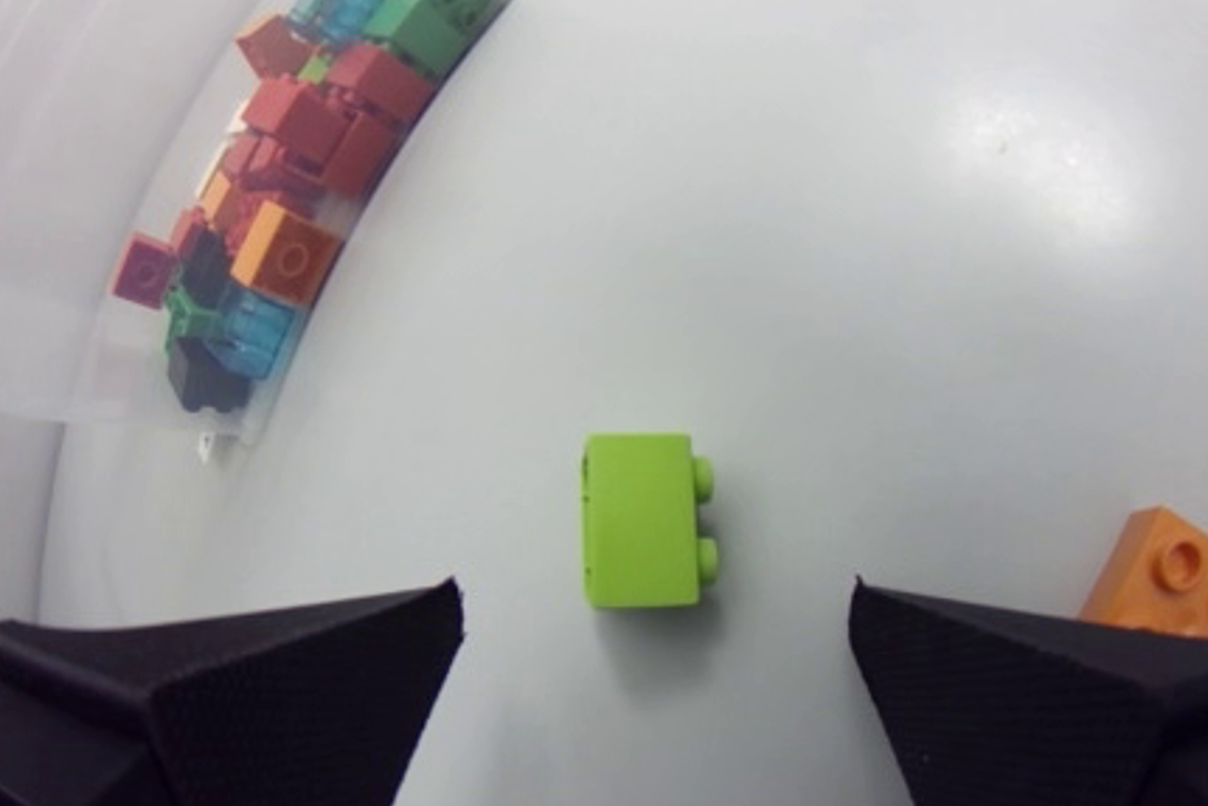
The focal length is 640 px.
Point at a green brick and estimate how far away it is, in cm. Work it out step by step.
Pixel: (641, 520)
Opposite edges: (648, 433), (648, 610)
Size in pixels = 610 - 433 = 177 px
Actual size ≈ 3.2 cm
Distance = focal length · actual size / size in pixels = 640 · 3.2 / 177 = 11.6 cm
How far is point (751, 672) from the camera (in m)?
0.129
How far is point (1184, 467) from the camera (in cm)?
9.6
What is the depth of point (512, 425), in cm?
16.7
